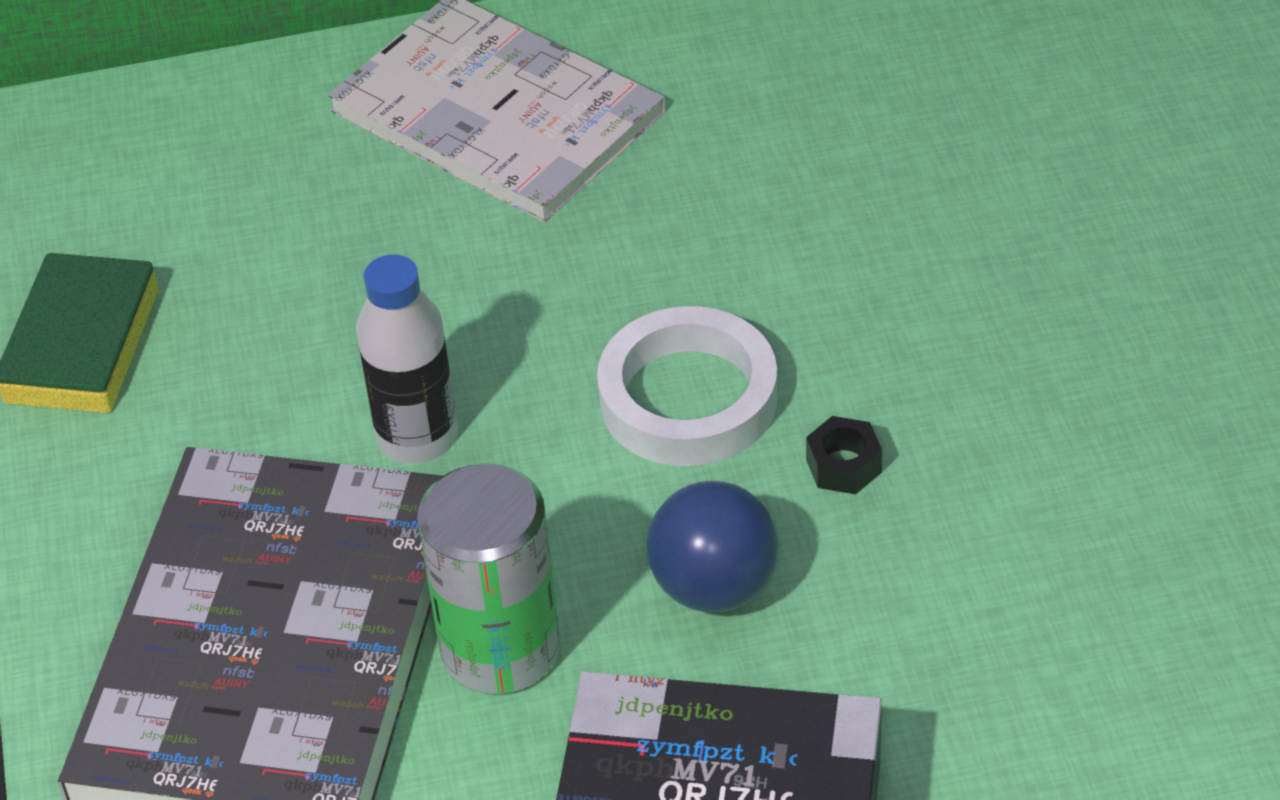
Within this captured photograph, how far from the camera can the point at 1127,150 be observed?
1801 millimetres

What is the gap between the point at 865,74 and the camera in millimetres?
1861

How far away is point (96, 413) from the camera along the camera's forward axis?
169.5cm

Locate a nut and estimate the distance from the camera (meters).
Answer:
(843, 440), 1.640 meters

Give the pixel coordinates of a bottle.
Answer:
(405, 364)

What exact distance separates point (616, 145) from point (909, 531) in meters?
0.36

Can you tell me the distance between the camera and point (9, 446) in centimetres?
168.1

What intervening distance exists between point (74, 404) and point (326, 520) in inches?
7.86

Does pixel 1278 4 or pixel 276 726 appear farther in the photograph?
pixel 1278 4

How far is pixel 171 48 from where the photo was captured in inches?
79.09

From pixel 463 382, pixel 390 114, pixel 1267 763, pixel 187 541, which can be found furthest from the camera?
pixel 390 114

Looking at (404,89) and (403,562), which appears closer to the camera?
(403,562)

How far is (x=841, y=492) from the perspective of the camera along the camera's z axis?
162.5 centimetres

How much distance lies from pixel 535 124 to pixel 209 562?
0.40 meters

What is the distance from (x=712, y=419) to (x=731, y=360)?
7.0cm

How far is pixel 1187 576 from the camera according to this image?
1573 mm

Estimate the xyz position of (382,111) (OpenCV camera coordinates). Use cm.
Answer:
(-16.6, -18.6, 184.0)

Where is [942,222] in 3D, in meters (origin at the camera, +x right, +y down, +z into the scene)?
(0.187, -0.110, 1.767)

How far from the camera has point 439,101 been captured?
184.3cm
